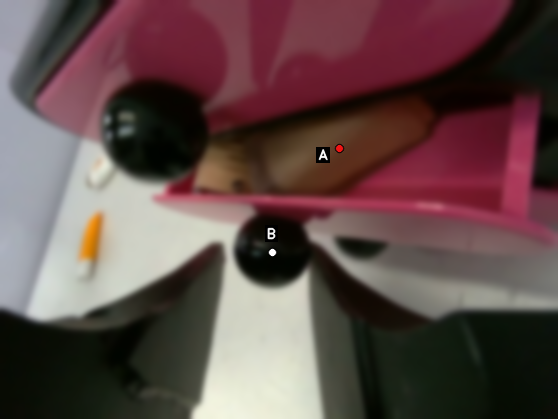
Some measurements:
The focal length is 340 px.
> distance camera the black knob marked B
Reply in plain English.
It's roughly 12.6 centimetres from the lens.
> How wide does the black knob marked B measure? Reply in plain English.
Close to 3.0 centimetres.
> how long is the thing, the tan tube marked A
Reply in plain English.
around 7.1 centimetres
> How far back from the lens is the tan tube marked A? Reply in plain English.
Roughly 12.2 centimetres from the viewpoint.
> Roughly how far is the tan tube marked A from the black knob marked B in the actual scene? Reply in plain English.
approx 4.5 centimetres
